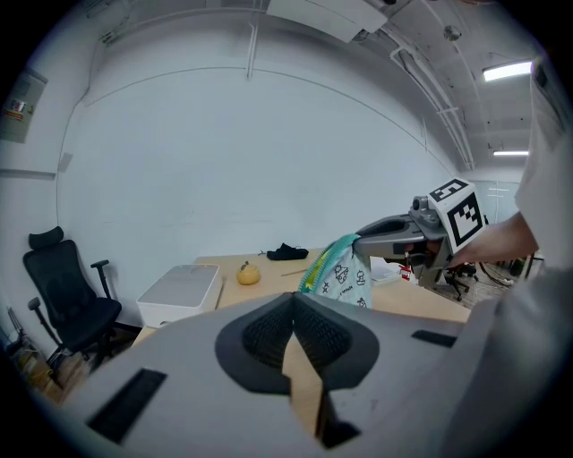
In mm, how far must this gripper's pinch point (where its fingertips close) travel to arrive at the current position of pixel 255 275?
461

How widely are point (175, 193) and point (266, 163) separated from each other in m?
0.583

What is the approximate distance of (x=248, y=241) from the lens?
83.3 cm

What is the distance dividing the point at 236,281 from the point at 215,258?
11.90 inches

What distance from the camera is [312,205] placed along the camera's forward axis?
92.9cm

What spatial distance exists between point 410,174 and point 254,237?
1.944 metres

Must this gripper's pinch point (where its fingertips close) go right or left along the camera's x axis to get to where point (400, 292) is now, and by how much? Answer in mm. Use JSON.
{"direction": "right", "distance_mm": 436}

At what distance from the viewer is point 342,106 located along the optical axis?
88.6 centimetres

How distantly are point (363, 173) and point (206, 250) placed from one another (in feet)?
4.390

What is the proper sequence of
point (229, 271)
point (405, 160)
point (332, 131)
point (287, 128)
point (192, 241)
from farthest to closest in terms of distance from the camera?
1. point (405, 160)
2. point (332, 131)
3. point (287, 128)
4. point (192, 241)
5. point (229, 271)

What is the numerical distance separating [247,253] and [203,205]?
40.2 centimetres

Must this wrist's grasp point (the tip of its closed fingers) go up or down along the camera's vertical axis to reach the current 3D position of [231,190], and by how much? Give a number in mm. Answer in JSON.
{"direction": "up", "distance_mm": 276}

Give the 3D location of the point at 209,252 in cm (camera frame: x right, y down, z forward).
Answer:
(-50.1, 15.8, 76.3)

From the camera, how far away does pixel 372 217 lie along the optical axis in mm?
1138

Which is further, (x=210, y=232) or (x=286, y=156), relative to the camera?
(x=286, y=156)

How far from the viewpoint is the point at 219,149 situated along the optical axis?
0.687 meters

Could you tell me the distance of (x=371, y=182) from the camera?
3.539ft

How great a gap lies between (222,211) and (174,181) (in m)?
0.352

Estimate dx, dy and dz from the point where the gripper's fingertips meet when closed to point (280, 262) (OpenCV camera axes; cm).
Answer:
(-5.8, 14.5, 63.6)

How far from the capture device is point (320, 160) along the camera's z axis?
89.6 cm

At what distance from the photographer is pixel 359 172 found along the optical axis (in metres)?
1.020

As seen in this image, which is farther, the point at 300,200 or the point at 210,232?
the point at 300,200

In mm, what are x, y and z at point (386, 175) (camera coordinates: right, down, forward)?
(968, -519, 1139)

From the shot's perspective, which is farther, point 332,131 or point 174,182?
point 332,131

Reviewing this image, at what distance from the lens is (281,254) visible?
82.0 cm

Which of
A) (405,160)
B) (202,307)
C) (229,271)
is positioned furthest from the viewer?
(405,160)

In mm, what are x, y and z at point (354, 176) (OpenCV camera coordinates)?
(536, -418, 1010)
